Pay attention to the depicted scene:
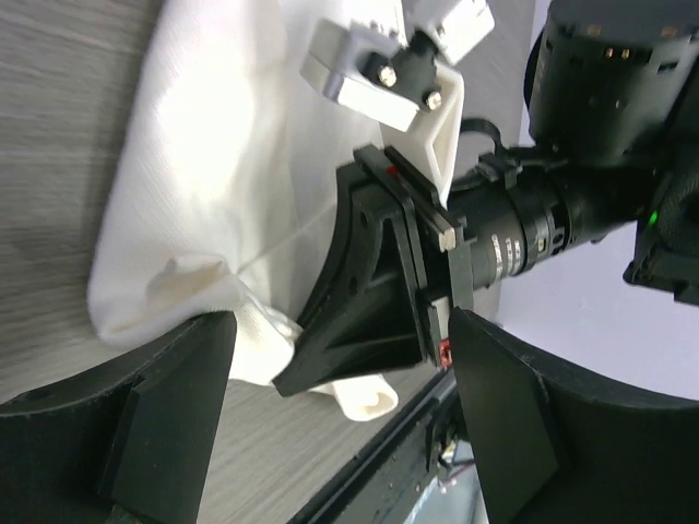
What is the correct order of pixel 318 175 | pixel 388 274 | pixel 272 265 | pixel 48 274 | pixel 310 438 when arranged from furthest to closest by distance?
pixel 310 438 > pixel 318 175 > pixel 272 265 > pixel 388 274 > pixel 48 274

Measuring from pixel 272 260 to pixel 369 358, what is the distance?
0.239 ft

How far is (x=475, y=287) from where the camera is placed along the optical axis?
0.202m

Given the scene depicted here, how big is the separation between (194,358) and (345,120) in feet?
0.632

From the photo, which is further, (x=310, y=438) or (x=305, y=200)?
(x=310, y=438)

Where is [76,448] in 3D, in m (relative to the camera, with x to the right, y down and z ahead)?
(-0.040, 0.027, 0.062)

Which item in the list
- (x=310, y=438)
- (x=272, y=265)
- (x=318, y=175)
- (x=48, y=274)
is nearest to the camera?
(x=48, y=274)

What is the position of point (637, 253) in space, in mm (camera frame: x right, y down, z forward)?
(131, -5, 194)

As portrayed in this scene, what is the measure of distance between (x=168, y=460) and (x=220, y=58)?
0.153 metres

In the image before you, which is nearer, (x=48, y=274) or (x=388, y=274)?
(x=48, y=274)

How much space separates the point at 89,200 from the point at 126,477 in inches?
3.94

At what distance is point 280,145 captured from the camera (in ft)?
0.712

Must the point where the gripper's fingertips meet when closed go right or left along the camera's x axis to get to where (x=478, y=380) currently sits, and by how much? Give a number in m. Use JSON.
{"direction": "right", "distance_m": 0.039}

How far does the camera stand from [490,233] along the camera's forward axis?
0.627 feet

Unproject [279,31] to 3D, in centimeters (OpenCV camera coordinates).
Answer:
(-3.4, -11.0, 20.1)

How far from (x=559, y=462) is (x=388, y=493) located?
0.394 meters

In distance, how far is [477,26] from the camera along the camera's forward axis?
0.460 feet

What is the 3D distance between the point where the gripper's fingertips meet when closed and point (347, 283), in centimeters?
4.6

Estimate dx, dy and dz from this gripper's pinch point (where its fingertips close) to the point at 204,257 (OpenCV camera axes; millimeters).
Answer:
(-54, -21, 18)

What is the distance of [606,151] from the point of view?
17.1 cm

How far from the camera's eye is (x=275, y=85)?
0.207 meters

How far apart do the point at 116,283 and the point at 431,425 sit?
427mm

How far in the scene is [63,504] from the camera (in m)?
0.063

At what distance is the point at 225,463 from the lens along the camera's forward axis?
216 millimetres

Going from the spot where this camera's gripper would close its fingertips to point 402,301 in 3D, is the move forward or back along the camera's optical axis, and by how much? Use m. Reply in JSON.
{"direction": "forward", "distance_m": 0.053}

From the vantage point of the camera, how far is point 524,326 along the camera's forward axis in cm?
81.8

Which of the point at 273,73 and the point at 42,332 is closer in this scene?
the point at 42,332
